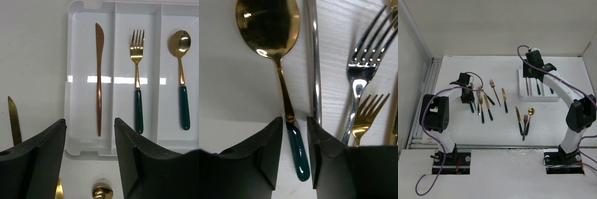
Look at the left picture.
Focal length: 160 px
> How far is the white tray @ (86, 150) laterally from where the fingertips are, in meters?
0.011m left
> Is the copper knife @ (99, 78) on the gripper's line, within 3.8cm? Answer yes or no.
no
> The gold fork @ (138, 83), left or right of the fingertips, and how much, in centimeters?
8.7cm right
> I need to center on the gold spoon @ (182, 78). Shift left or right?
right
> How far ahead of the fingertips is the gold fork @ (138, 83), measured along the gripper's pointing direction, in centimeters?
14.3cm
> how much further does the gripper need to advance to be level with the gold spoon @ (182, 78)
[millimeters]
150mm
